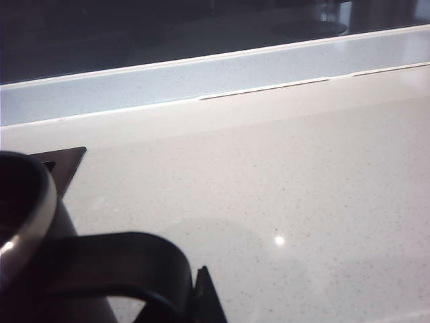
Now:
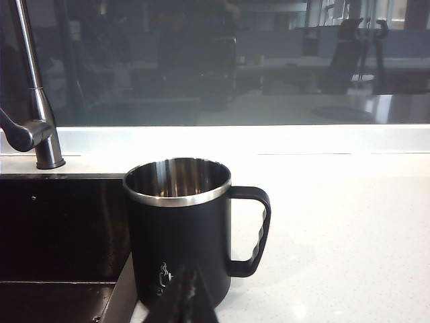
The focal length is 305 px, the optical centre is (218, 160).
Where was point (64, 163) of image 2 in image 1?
out of view
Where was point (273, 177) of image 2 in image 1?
[226, 133]
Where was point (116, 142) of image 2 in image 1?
out of view
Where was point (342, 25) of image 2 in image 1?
out of view
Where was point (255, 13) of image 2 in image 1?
out of view
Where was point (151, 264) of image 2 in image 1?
out of view
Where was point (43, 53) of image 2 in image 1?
out of view
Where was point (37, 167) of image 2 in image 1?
out of view
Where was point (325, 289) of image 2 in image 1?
out of view
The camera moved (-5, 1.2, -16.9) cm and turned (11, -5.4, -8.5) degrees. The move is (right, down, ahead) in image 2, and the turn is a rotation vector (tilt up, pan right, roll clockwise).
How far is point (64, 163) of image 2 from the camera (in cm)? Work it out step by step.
Same point in image 1: out of view, so can't triangulate
Depth by eye: about 57.3 cm
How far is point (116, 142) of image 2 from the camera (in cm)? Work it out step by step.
Same point in image 1: out of view, so can't triangulate
Depth by eye: about 61.3 cm
